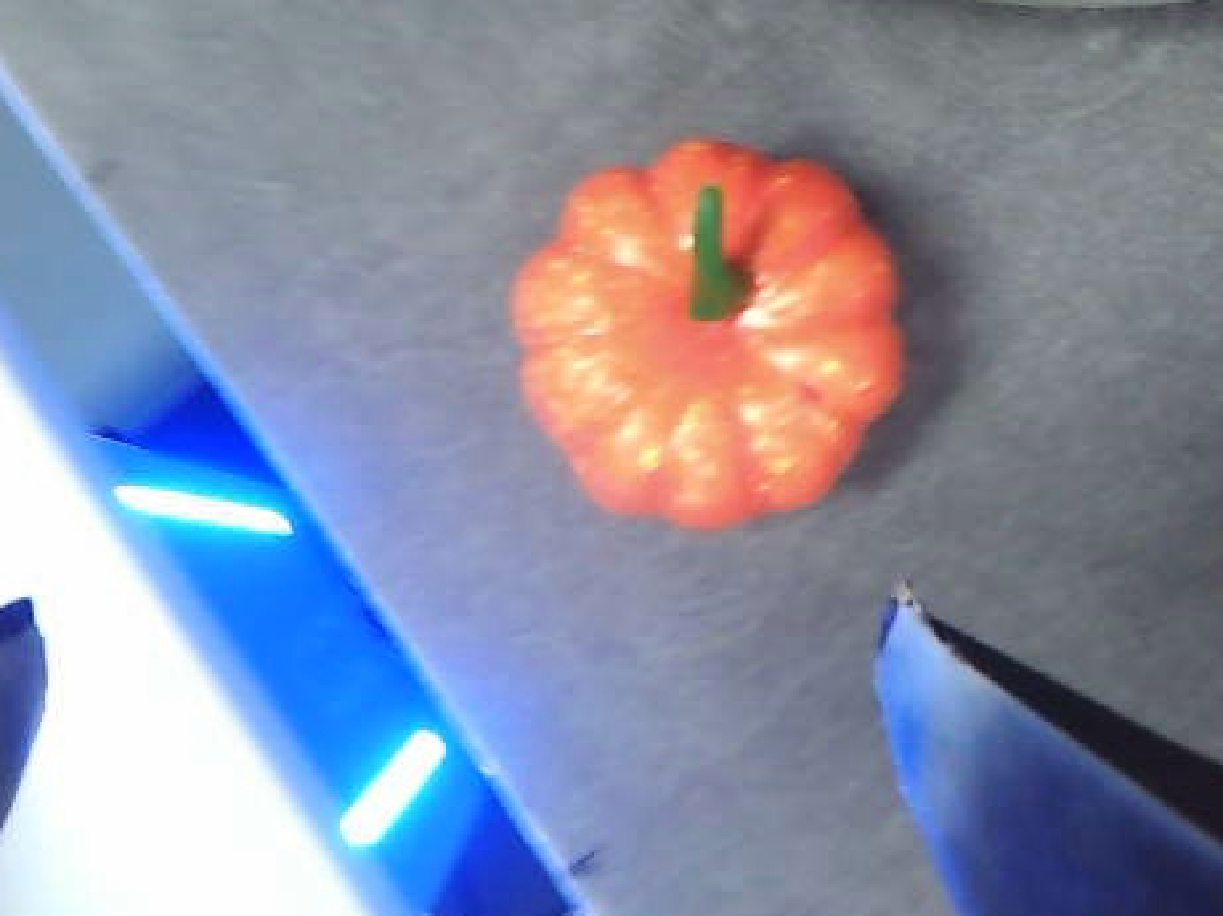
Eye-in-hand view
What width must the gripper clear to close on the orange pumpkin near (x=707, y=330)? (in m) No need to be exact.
about 0.07 meters
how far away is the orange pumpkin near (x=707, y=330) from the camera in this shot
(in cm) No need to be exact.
about 24 centimeters
